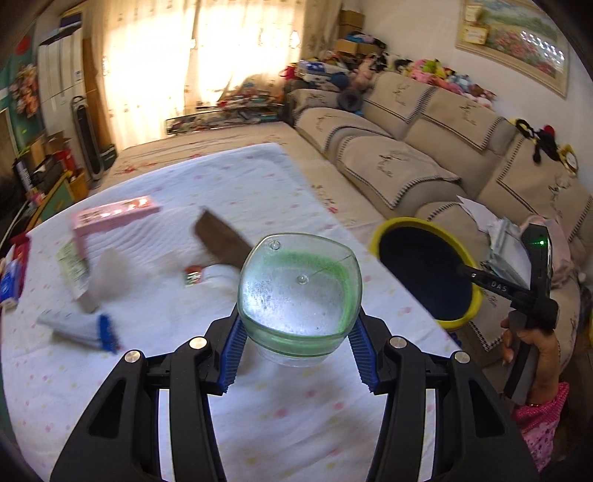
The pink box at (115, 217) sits 20 centimetres from the camera.
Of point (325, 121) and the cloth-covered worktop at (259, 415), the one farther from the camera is point (325, 121).
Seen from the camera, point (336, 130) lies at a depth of 142 centimetres.
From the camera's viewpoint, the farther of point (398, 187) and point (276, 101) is point (276, 101).
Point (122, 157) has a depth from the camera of 167 centimetres.
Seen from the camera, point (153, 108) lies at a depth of 186 centimetres.
